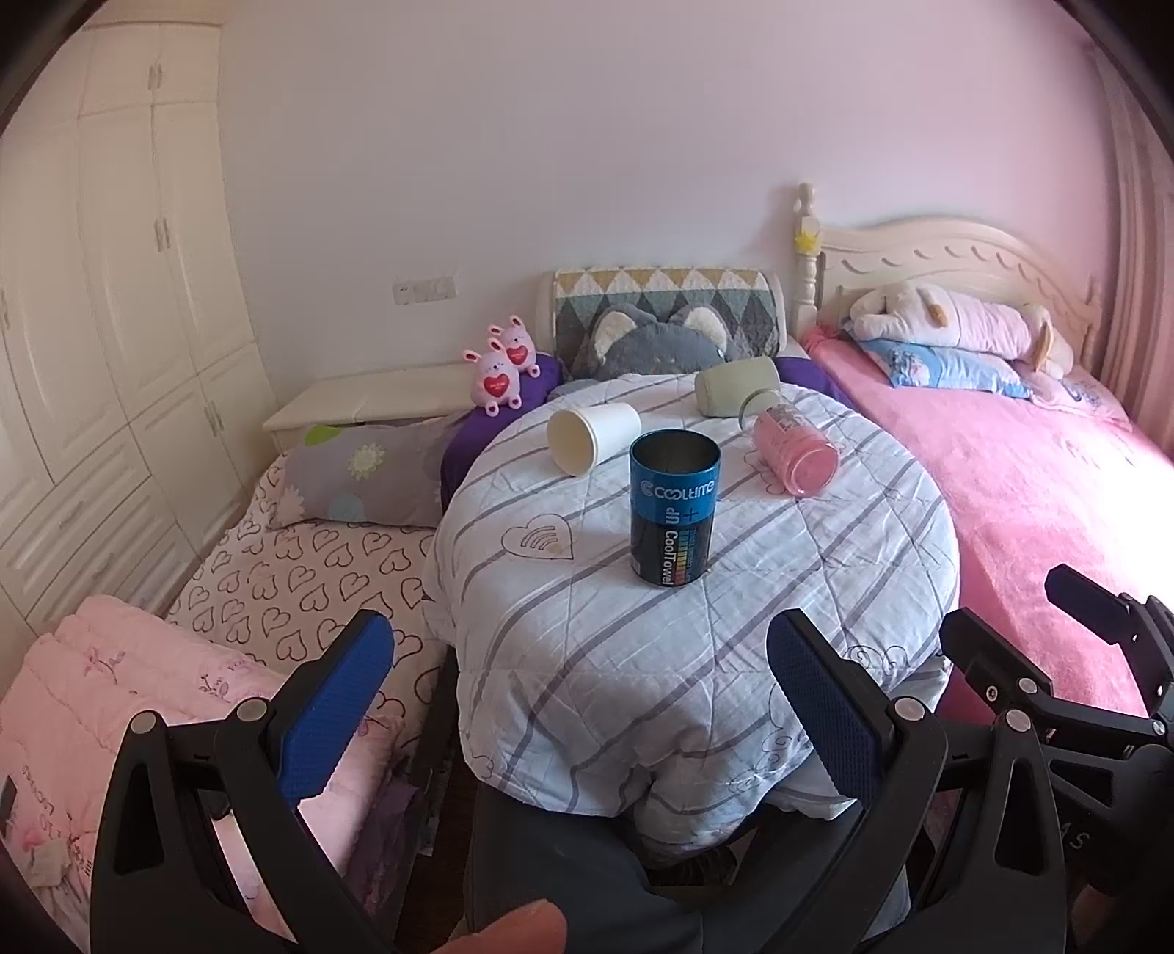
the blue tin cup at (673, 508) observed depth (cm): 30.5
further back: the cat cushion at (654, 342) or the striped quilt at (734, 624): cat cushion
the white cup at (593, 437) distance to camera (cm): 45.7
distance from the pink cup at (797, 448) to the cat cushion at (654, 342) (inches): 31.5
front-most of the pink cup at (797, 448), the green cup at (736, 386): pink cup
